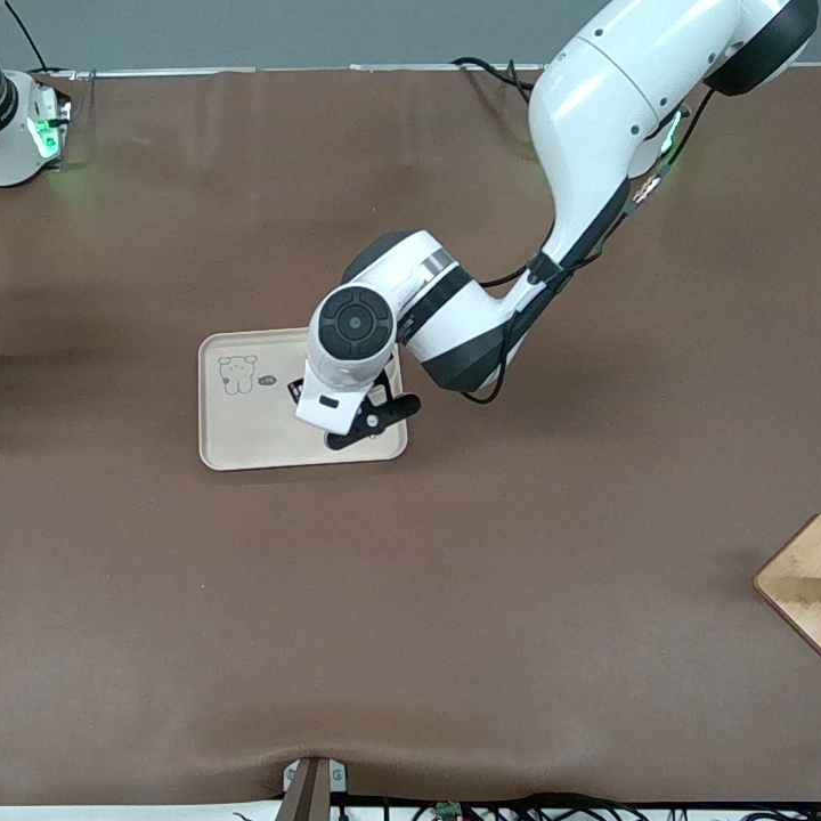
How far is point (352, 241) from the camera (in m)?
1.231
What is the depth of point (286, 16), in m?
2.457
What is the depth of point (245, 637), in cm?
101.8
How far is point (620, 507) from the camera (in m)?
1.069
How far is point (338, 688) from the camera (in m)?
0.992
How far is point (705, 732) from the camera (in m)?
0.963
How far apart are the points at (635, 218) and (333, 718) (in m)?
0.913
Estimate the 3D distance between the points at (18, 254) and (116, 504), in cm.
46.5
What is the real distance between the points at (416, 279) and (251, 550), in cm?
51.1
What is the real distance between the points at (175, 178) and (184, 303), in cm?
24.3
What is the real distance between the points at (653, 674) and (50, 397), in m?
0.938
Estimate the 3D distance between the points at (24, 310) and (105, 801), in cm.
72.8
